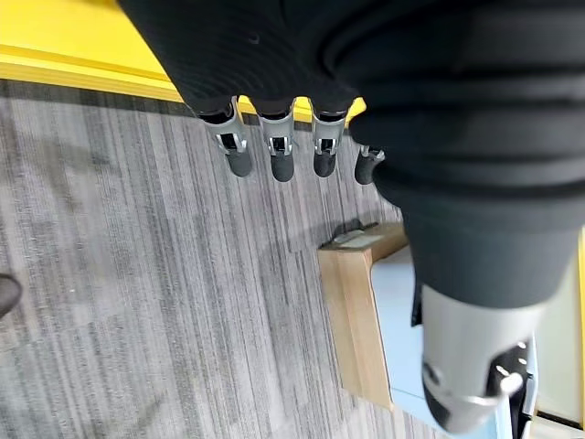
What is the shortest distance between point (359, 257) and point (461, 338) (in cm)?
63.4

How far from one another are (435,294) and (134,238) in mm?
549

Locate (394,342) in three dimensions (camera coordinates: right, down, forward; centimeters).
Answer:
(22.3, 24.9, 67.1)

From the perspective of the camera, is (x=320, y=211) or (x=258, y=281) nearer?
(x=258, y=281)

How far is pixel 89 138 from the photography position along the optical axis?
1.548ft

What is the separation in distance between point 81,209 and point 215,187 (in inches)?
9.09

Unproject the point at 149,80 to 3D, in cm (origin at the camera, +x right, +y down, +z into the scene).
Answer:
(-17.1, -17.8, 32.9)

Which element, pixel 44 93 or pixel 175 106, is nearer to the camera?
pixel 44 93

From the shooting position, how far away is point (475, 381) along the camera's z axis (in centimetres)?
6.8

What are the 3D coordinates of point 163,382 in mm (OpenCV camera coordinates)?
(-254, 275, 538)

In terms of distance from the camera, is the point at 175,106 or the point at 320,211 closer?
the point at 175,106

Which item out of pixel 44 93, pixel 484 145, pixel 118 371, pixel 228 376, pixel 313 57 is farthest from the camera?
pixel 228 376

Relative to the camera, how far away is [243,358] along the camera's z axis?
64.2 centimetres

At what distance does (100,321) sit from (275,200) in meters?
0.417

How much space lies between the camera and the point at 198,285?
580mm

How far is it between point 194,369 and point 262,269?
247mm

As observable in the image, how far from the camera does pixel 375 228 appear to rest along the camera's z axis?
34.29 inches

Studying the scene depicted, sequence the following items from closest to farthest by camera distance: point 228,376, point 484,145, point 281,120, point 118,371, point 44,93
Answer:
point 484,145 < point 281,120 < point 44,93 < point 118,371 < point 228,376

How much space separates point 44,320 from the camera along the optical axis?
0.435 m

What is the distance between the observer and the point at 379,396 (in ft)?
2.427

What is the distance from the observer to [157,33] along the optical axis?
0.072 meters

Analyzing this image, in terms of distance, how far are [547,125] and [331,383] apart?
881 millimetres

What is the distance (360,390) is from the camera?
2.567 ft
